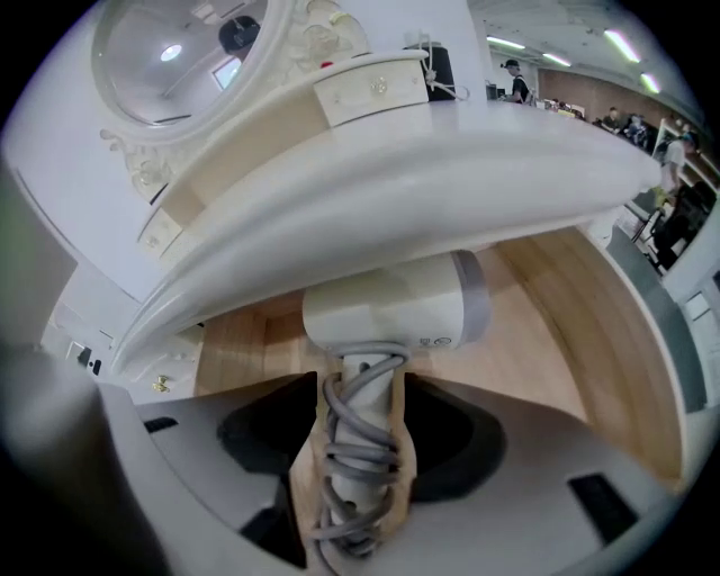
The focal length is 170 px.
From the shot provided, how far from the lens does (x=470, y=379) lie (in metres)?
0.109

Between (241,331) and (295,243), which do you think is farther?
(241,331)

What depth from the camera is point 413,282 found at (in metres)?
0.090

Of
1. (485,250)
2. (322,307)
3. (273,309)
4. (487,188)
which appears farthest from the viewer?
(273,309)

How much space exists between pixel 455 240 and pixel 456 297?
1.40 inches

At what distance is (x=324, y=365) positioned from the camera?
5.98 inches

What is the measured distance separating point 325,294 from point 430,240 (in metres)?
0.059

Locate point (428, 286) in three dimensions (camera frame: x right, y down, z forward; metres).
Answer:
(0.035, -0.003, 0.083)

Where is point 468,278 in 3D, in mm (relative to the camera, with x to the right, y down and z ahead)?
(51, -7, 70)

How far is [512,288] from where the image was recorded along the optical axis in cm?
12.7

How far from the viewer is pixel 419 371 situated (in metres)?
0.125

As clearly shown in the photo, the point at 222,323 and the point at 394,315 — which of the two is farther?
the point at 222,323

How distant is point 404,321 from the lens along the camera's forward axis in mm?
84

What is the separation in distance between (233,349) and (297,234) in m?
0.165

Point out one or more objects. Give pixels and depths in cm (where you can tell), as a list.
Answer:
- cream hair dryer [387, 311]: 8.1 cm
- drawer [541, 327]

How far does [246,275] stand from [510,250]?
0.202m

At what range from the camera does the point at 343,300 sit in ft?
0.270

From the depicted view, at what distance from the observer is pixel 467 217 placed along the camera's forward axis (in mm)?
34
